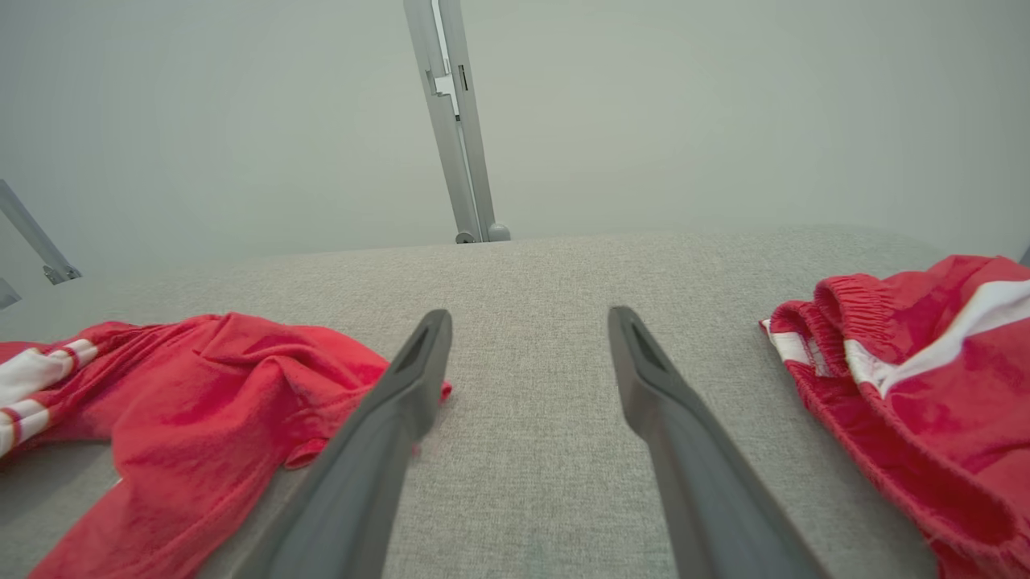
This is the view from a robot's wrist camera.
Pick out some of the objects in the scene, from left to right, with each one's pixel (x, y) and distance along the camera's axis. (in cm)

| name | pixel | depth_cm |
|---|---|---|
| red shirt | [198, 415] | 17.2 |
| grey metal frame | [444, 64] | 58.5 |

